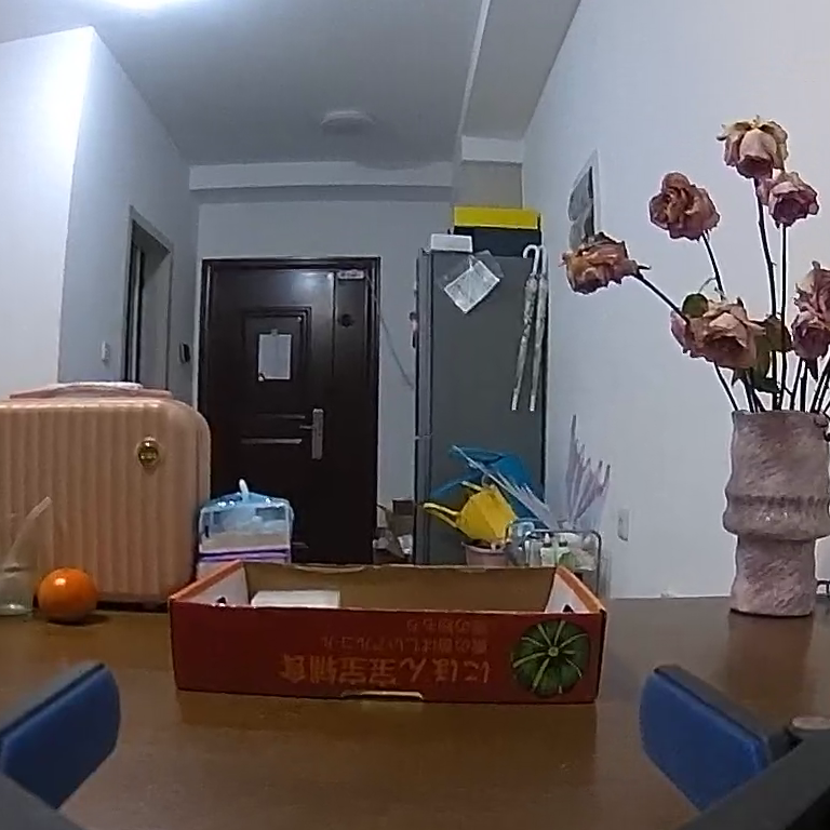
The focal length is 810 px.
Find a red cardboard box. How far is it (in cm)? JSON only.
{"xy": [406, 630], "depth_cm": 57.4}
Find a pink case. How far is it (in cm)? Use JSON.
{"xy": [118, 455], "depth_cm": 85.4}
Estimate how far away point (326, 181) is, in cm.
482.2
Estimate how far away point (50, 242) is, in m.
2.92
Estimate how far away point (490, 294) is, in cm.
340.0
